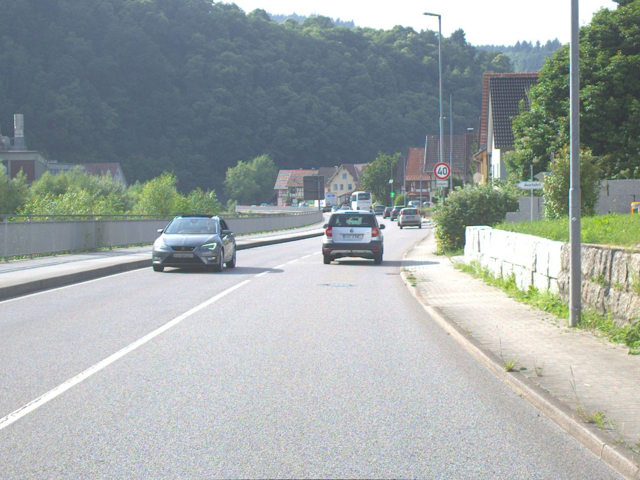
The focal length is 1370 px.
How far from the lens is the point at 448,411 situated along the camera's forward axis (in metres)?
10.8

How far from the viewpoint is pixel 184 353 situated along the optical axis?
14.8 meters

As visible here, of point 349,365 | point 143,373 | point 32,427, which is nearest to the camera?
point 32,427

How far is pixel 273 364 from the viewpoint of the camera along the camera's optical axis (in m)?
14.0

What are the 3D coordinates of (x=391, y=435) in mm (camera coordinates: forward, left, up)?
(9712, -505, -1375)

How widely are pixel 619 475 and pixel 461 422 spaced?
2.24 meters

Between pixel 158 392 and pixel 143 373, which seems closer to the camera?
pixel 158 392

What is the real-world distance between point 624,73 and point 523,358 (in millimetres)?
34096

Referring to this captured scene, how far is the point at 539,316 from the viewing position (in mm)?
18812

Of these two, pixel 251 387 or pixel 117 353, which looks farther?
pixel 117 353

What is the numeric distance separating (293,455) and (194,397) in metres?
2.94

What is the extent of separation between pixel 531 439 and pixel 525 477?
128cm

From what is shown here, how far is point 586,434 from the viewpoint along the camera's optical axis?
9.35m

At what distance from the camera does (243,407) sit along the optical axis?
10.9m

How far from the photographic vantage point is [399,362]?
14.4 meters

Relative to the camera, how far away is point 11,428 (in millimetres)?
9715

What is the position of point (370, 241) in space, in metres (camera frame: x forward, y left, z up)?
(40.07, -1.48, -0.03)

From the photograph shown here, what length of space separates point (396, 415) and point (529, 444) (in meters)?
1.62

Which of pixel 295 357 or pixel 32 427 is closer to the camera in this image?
pixel 32 427

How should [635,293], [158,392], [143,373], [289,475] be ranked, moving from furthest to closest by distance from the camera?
[635,293] > [143,373] > [158,392] > [289,475]

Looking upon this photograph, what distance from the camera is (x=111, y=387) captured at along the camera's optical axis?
12.0m

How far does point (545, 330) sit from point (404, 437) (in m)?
7.37

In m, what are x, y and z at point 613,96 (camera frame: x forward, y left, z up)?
(46.28, -9.89, 4.80)
